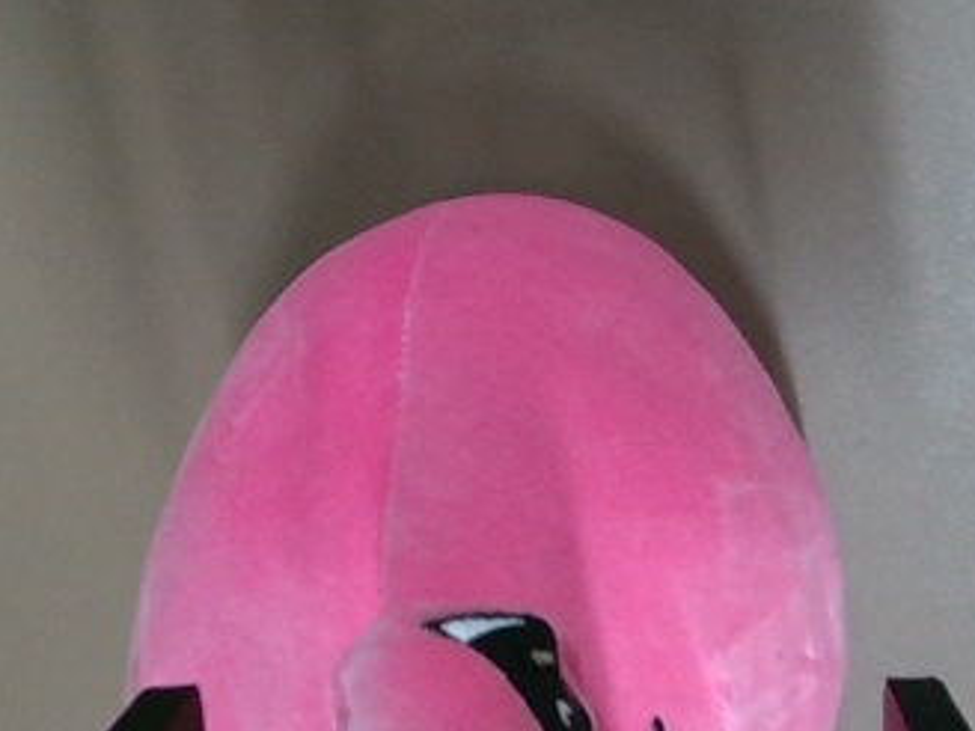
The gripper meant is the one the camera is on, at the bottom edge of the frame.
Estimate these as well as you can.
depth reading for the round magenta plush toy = 6.8 inches
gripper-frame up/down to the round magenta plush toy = 0.5 inches up
